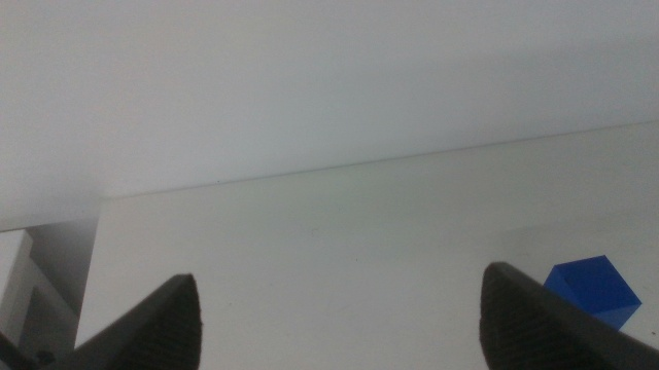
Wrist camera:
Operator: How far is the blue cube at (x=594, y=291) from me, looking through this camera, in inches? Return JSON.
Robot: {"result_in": 14.6}
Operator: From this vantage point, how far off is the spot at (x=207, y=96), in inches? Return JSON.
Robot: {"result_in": 23.6}
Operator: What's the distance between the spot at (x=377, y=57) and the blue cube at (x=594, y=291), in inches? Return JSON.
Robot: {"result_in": 14.7}
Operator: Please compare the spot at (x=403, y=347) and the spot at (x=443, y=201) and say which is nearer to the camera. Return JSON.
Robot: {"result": "spot at (x=403, y=347)"}
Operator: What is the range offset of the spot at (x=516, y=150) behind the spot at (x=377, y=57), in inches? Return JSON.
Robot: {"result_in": 5.5}
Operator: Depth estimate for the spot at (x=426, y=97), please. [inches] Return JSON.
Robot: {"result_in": 25.9}
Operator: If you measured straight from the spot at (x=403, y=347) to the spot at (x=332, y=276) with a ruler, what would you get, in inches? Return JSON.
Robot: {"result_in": 4.9}
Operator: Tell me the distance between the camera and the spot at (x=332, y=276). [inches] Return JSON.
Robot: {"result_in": 23.0}
